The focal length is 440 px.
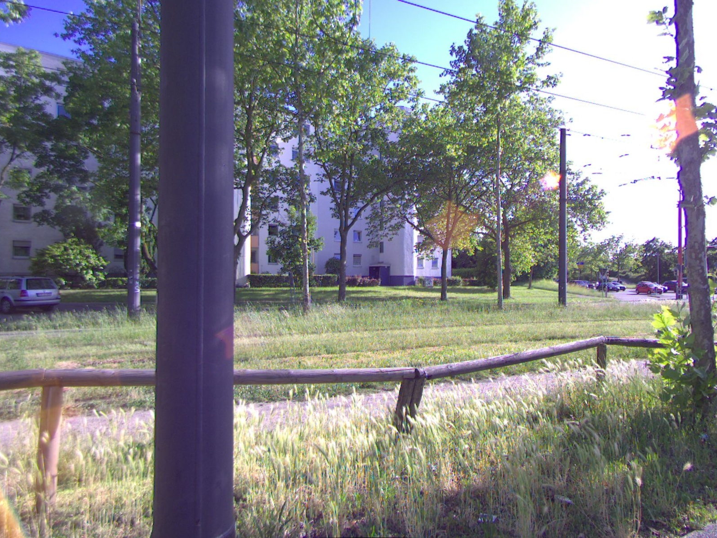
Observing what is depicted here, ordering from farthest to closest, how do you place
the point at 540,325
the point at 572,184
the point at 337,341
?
the point at 572,184, the point at 540,325, the point at 337,341

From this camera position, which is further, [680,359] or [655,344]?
[655,344]

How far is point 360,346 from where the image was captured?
8503 millimetres

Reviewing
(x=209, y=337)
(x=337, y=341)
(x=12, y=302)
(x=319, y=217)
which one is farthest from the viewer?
(x=319, y=217)

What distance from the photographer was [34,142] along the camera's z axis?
2617 centimetres

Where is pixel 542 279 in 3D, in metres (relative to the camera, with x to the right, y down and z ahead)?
(25.25, 1.47, 59.86)

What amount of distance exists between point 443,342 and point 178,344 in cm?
495

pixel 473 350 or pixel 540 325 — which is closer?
pixel 473 350

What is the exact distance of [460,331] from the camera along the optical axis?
10240 mm

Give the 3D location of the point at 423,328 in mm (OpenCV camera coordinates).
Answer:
(1671, 1472, 11257)

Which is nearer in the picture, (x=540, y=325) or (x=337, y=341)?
(x=337, y=341)

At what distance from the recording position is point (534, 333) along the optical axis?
10418 millimetres

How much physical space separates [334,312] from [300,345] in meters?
4.51

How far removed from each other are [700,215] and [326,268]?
44.5 metres

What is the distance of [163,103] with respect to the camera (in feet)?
5.86

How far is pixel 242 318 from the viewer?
38.6 feet

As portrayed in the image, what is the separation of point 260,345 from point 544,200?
26.1 metres

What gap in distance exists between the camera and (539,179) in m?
26.6

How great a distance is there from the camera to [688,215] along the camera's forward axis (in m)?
4.23

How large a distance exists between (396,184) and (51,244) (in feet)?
85.1

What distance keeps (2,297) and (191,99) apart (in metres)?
21.0

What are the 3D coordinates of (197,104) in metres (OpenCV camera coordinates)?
(-0.67, -0.66, 1.86)

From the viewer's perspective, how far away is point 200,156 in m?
1.87
